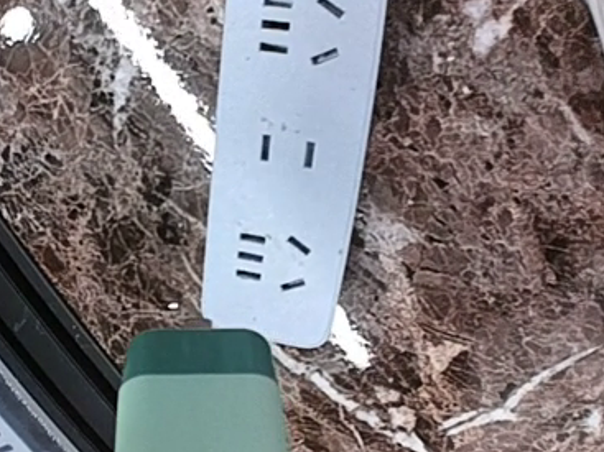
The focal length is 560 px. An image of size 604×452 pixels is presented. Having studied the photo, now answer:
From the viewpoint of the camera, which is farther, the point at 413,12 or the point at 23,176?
the point at 23,176

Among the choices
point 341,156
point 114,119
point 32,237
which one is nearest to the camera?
point 341,156

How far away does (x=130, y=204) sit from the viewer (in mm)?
203

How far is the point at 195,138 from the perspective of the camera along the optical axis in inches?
7.49

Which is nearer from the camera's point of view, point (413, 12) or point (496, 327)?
point (413, 12)

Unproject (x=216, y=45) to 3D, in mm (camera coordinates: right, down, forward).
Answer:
(-27, -59, 178)

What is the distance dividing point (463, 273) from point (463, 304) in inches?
0.50

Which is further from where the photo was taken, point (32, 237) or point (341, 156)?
point (32, 237)

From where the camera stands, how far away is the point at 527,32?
0.535 feet

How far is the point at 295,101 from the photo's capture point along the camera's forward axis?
0.154 metres

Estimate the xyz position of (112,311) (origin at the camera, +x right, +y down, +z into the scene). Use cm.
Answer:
(-7.8, 3.6, 22.2)

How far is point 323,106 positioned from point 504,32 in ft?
0.217

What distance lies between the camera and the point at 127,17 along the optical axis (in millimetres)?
177

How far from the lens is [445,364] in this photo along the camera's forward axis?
21.1 centimetres

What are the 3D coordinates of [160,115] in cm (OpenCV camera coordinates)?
(-4.9, -3.8, 18.9)

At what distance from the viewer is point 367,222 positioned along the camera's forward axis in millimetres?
194

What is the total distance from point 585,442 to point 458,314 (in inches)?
3.67

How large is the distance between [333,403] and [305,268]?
0.079 metres

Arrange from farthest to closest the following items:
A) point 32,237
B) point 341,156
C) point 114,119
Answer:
point 32,237 > point 114,119 > point 341,156

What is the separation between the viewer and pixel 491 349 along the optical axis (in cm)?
20.5

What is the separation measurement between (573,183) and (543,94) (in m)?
0.032

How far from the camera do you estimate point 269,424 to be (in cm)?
8.3
